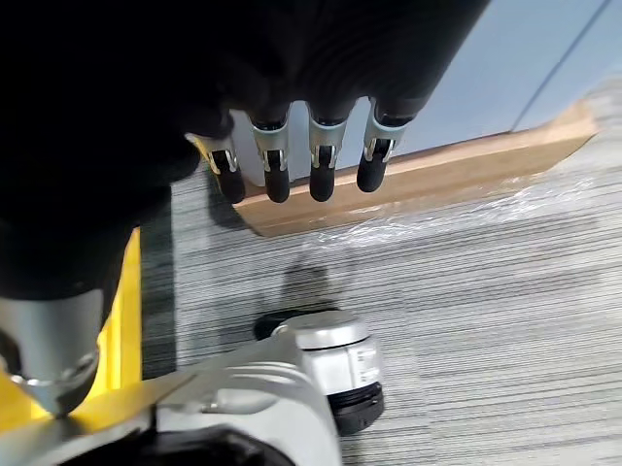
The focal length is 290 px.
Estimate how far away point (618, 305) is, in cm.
46.8
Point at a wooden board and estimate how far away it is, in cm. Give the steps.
Position in the image: (465, 170)
Endpoints: (245, 222), (592, 135)
Apparent size = sqrt((592 - 245)**2 + (222 - 135)**2) = 358 px
Physical size ~ 47.2 cm
Distance = focal length * physical size / apparent size = 290 * 47.2 / 358 = 38.2 cm
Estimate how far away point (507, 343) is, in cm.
48.5
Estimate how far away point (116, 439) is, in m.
0.090
